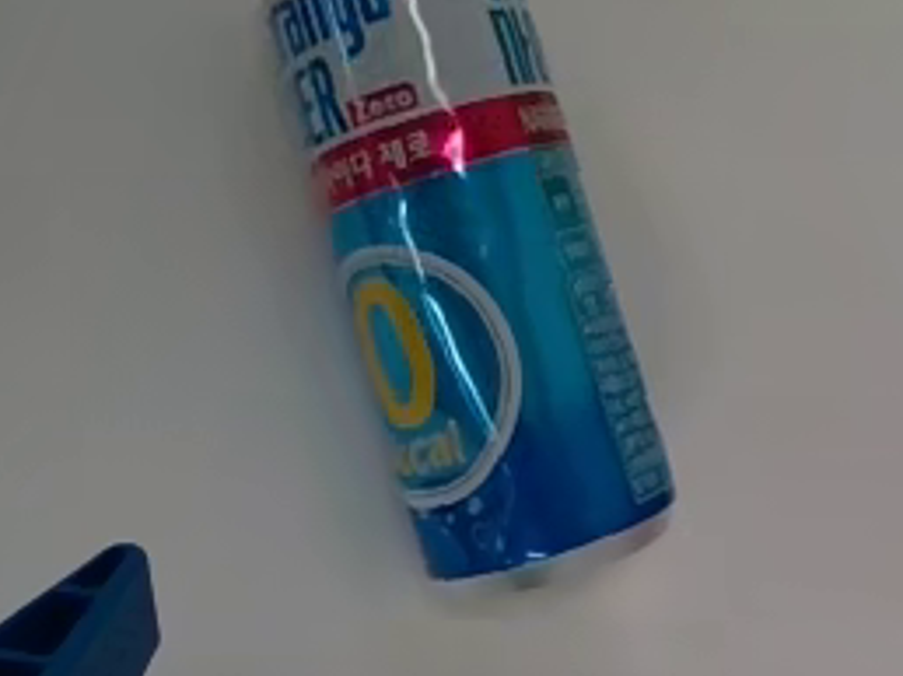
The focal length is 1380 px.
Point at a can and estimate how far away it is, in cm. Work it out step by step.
Position in the image: (463, 239)
Edges: (337, 274), (586, 201)
Size in pixels = sqrt((586 - 337)^2 + (274 - 201)^2) = 259 px
Actual size ≈ 5.0 cm
Depth = focal length * actual size / size in pixels = 1380 * 5.0 / 259 = 26.6 cm
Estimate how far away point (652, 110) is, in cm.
33.8
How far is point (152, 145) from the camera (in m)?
0.285
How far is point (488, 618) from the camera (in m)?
0.297
